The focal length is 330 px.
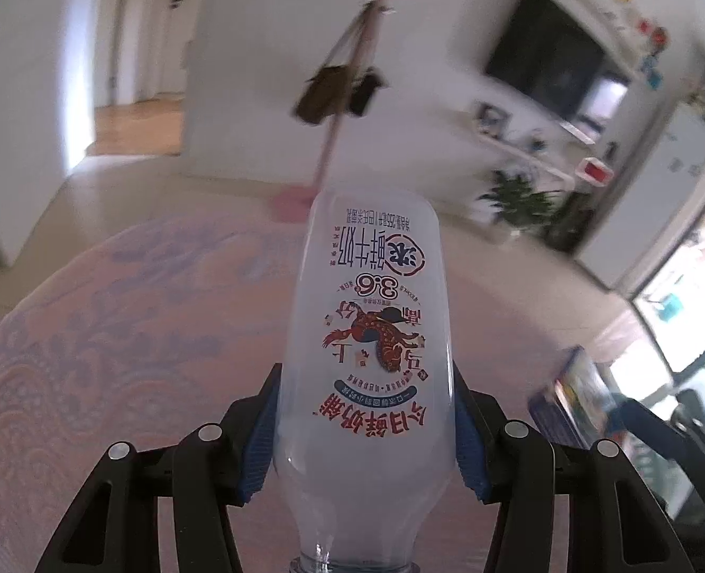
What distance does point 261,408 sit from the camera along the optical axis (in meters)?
0.087

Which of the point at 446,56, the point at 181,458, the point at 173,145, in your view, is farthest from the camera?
the point at 173,145

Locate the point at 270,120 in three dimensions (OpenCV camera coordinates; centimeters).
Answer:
(-39.4, -78.6, 137.1)

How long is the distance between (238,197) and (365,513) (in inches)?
62.91

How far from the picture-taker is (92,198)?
1203 millimetres

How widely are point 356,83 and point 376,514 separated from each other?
4.416 ft

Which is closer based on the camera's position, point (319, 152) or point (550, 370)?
point (550, 370)

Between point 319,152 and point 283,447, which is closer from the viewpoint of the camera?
point 283,447

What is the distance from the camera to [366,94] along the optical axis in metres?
1.146

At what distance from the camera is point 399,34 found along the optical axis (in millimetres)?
1137

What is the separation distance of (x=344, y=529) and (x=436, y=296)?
0.085 metres

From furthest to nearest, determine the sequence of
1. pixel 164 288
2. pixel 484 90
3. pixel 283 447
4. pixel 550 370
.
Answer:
1. pixel 484 90
2. pixel 550 370
3. pixel 164 288
4. pixel 283 447

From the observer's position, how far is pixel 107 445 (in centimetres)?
12.5

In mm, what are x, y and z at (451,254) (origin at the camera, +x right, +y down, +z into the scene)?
(535, -175, 1696)

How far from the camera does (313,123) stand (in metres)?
1.155

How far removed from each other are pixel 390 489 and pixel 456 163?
1.908 metres

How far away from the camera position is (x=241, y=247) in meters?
0.245

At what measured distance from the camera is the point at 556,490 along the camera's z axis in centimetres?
5.9

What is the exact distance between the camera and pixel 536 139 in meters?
1.647

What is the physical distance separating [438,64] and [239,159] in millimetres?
1092

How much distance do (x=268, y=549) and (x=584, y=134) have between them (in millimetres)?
2421

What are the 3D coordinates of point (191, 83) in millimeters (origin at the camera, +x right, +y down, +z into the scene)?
(-749, -925, 1148)

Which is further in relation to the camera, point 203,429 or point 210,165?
point 210,165
